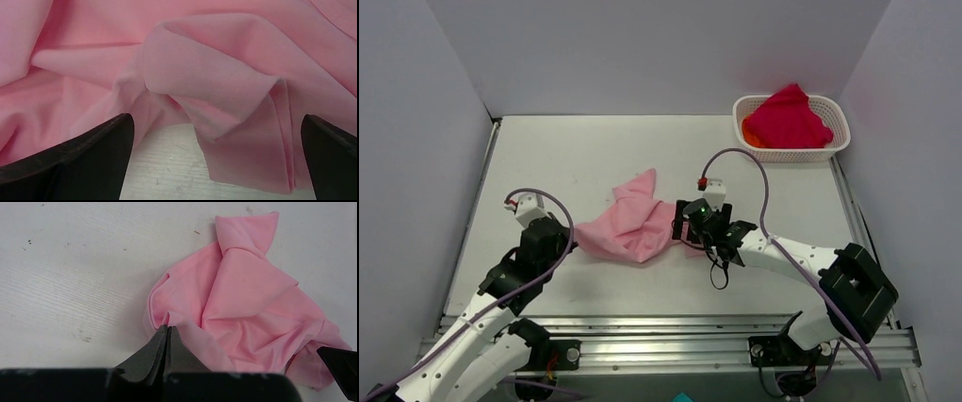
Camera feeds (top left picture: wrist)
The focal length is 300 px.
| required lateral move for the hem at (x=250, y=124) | Right |
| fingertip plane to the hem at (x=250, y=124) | 0.7 cm |
